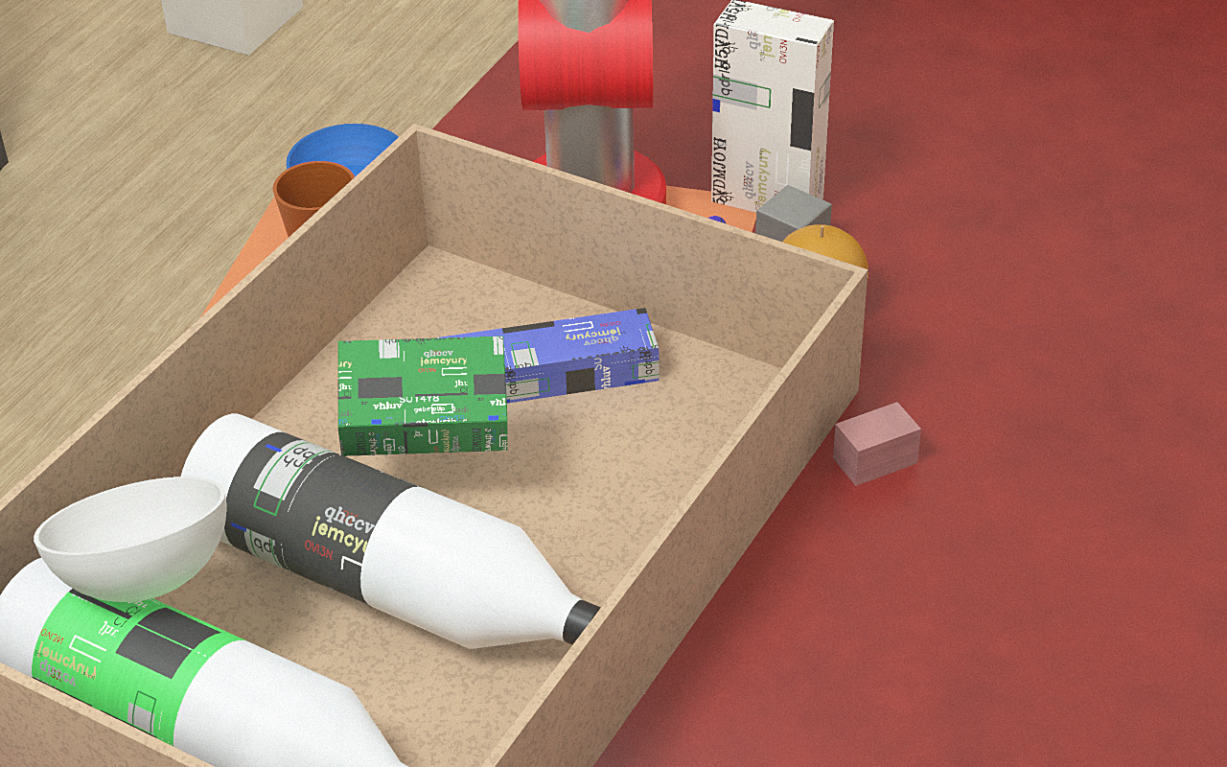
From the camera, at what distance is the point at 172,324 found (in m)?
2.800

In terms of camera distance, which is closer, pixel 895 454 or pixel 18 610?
pixel 18 610

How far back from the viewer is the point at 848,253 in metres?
1.608

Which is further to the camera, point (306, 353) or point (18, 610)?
point (306, 353)

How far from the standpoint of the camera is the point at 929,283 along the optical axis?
5.513 feet

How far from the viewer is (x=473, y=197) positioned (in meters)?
1.662

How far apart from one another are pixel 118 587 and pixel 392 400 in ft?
0.810

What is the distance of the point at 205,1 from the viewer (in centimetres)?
326.3

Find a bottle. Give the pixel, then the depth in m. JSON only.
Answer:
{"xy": [383, 539], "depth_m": 1.360}

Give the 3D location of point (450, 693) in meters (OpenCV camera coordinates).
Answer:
(-0.109, 0.206, 1.363)

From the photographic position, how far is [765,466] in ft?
4.717

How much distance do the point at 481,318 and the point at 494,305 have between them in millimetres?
19

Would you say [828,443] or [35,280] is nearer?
[828,443]

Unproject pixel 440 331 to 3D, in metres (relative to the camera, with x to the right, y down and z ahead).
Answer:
(-0.139, -0.042, 1.642)

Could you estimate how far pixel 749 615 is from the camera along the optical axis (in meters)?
1.414

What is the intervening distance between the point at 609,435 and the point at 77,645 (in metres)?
0.438

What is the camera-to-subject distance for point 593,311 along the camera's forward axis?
1657 millimetres

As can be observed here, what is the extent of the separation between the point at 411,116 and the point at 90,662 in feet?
6.435
